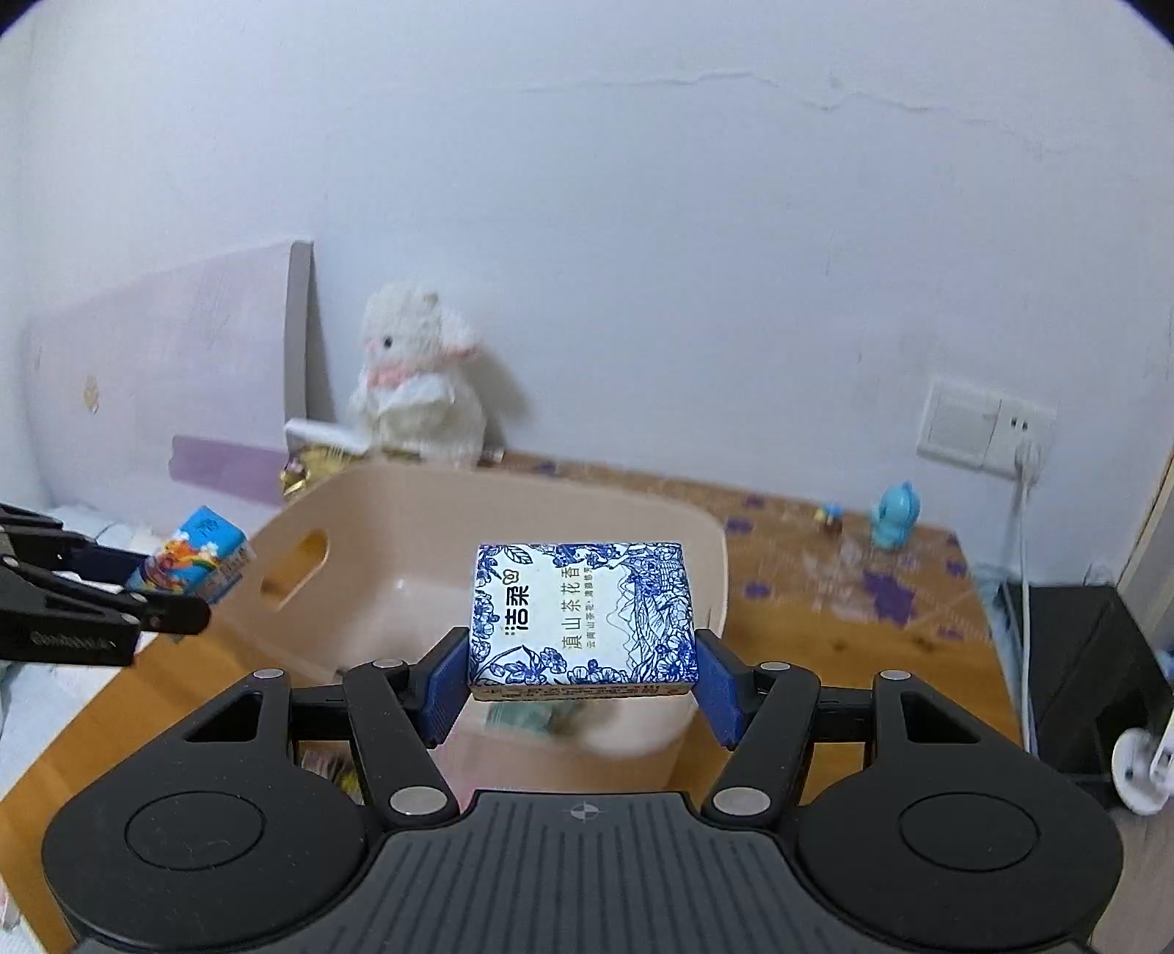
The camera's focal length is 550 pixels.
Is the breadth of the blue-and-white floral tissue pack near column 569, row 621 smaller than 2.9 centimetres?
No

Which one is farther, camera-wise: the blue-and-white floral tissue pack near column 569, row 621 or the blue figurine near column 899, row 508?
blue figurine

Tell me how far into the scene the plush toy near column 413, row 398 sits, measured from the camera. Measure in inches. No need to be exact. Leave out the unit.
22

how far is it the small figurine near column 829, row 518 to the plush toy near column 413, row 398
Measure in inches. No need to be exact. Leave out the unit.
18

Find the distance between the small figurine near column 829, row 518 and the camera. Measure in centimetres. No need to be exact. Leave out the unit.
55

